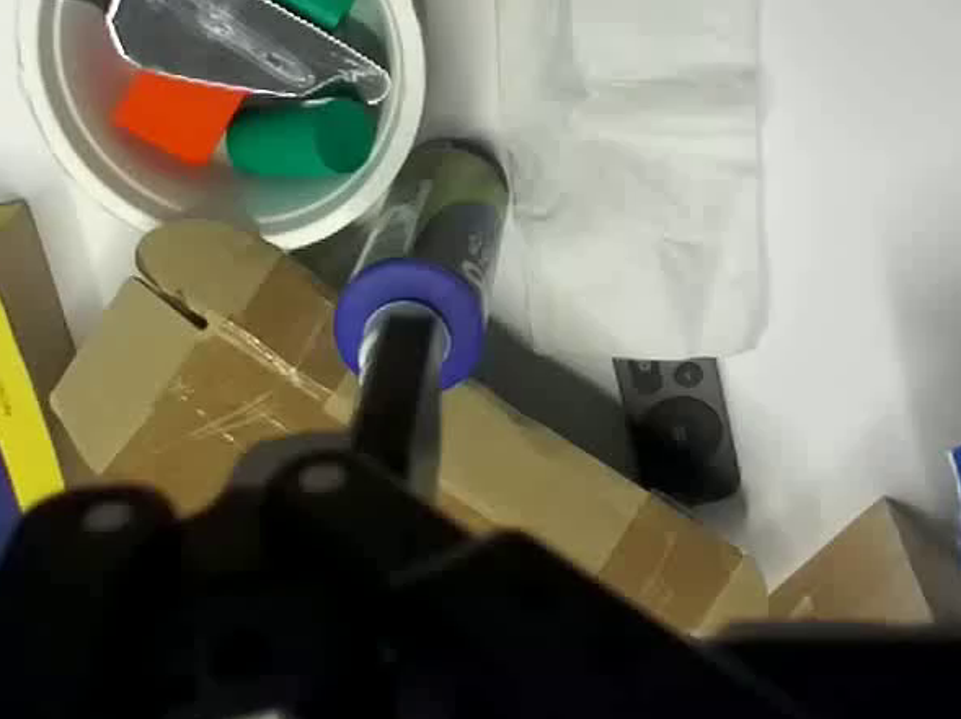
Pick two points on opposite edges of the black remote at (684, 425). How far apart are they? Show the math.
Actual size: about 4.5 cm
Edges: (631, 436), (726, 418)
Size in the image = sqrt((726 - 631)^2 + (436 - 418)^2) = 97 px
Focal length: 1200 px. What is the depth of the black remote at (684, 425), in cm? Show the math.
Distance from the camera = focal length * actual size / size in the image = 1200 * 4.5 / 97 = 55.7 cm
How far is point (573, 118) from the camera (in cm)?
51.1
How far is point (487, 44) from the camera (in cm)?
50.4
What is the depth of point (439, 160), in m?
0.493
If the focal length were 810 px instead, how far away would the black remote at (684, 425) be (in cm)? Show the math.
Distance from the camera = focal length * actual size / size in the image = 810 * 4.5 / 97 = 37.6 cm
